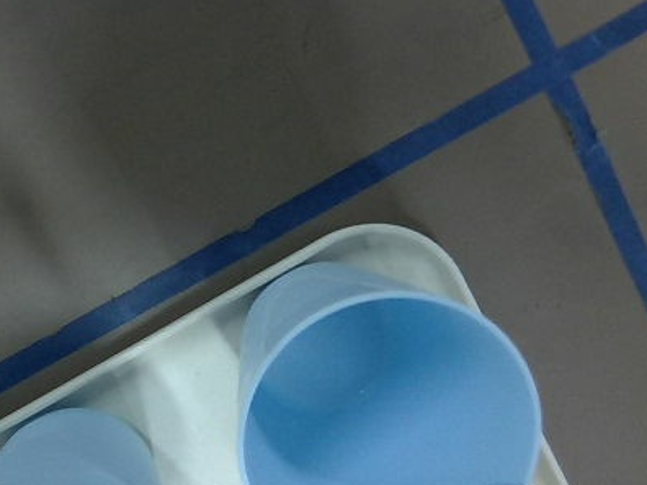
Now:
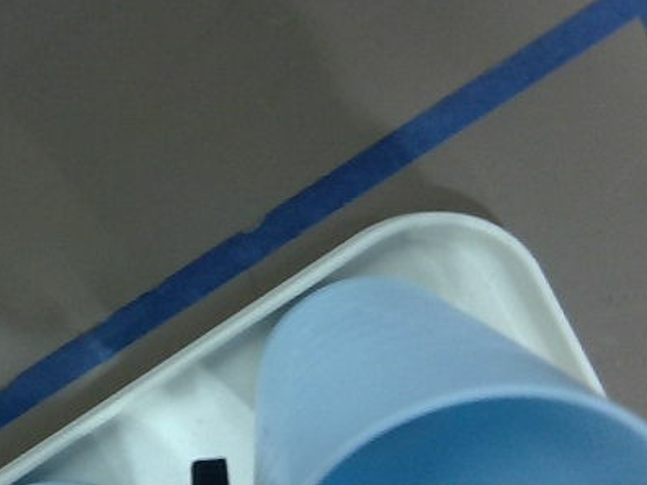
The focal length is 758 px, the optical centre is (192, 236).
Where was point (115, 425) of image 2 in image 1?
[133, 370]
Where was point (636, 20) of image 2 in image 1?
[543, 93]
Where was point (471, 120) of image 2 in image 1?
[414, 159]
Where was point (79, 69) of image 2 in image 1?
[127, 103]
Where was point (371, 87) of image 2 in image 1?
[339, 130]
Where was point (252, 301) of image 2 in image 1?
[243, 284]
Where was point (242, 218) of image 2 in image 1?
[239, 220]
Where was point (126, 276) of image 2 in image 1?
[150, 257]
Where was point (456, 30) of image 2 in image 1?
[404, 92]
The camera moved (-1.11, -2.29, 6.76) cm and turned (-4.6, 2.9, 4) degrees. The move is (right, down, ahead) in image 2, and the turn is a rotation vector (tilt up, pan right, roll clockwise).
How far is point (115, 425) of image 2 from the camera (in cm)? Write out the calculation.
Match in image 1: (133, 370)
Lens distortion: small
With the camera's turn undone = (133, 370) rotated by (4.6, -2.9, -4) degrees = (102, 314)
Disparity in y = 314 − 425 = -111 px
Pixels from centre = 314 − 236 = 78 px
Depth = (focal length × move down − pixels from centre × move ahead) ÷ disparity = (758 × (-2.29) − 78 × 6.76) ÷ (-111) = (-1735.82 − 527.28) ÷ (-111) = -2263.1 ÷ (-111) = 20.4 cm
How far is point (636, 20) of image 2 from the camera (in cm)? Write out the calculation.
Match in image 1: (543, 93)
Lens distortion: small
With the camera's turn undone = (543, 93) rotated by (4.6, -2.9, -4) degrees = (491, 10)
Disparity in x = 491 − 636 = -145 px
Pixels from centre = 491 − 192 = 299 px
Depth = (focal length × move right − pixels from centre × move ahead) ÷ disparity = (758 × (-1.11) − 299 × 6.76) ÷ (-145) = (-841.38 − 2021.24) ÷ (-145) = -2862.62 ÷ (-145) = 19.7 cm
